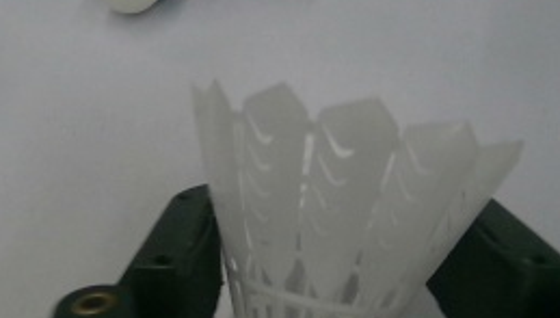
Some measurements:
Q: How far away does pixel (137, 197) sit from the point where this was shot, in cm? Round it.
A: 14 cm
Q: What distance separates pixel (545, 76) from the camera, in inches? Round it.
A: 6 in
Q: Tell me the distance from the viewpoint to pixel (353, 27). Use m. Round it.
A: 0.17 m
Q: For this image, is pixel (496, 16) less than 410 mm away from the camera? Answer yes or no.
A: yes
